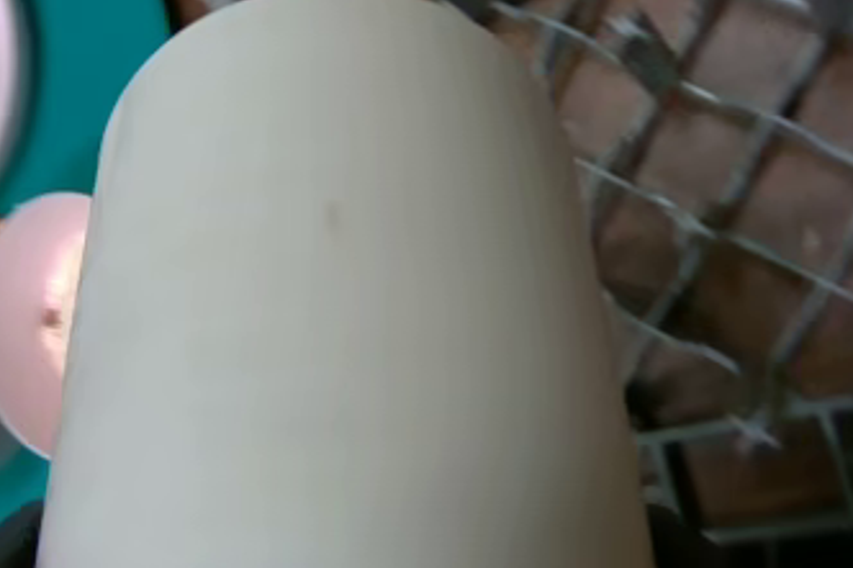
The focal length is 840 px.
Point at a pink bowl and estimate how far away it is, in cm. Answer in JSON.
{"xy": [32, 250], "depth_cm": 39.3}
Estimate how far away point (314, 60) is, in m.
0.093
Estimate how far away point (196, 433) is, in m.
0.075
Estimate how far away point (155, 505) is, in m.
0.073
